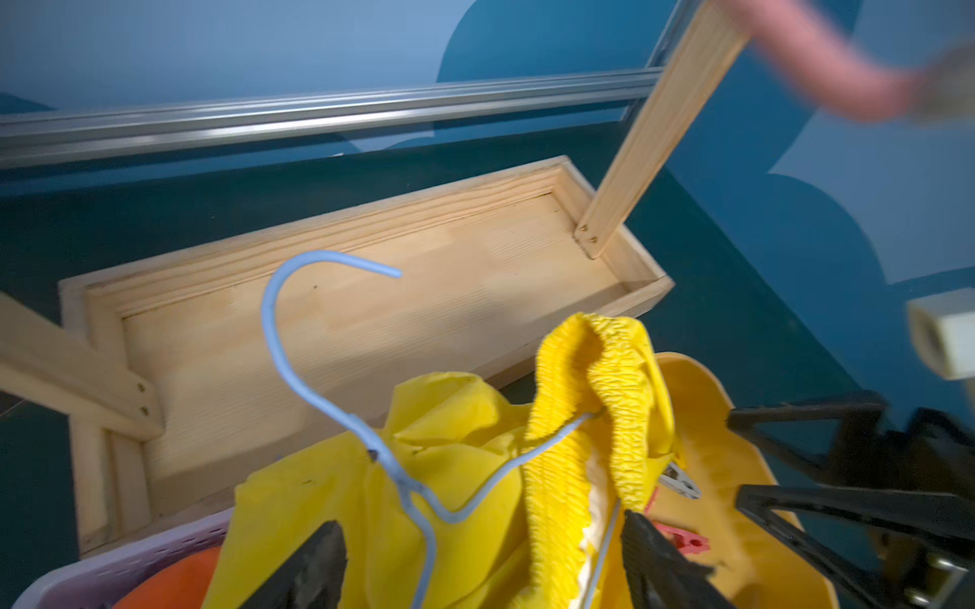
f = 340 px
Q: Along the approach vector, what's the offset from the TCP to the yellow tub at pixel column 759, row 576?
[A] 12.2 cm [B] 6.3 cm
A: [A] 12.2 cm
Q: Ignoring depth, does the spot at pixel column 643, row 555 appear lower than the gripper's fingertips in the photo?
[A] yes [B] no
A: [A] yes
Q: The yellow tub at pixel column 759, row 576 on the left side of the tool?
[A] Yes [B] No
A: [B] No
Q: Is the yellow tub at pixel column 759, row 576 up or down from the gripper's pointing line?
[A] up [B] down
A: [B] down
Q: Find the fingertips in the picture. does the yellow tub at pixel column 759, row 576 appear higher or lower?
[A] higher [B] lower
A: [B] lower
